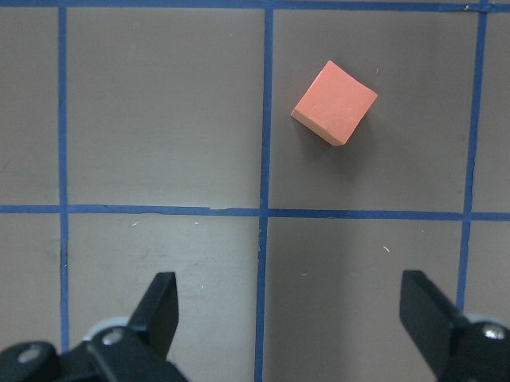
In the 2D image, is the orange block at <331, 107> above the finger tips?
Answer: Yes
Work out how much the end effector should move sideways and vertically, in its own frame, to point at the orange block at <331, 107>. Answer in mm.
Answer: 54 millimetres to the right, then 74 millimetres up
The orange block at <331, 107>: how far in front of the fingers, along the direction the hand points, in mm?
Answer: Around 237 millimetres
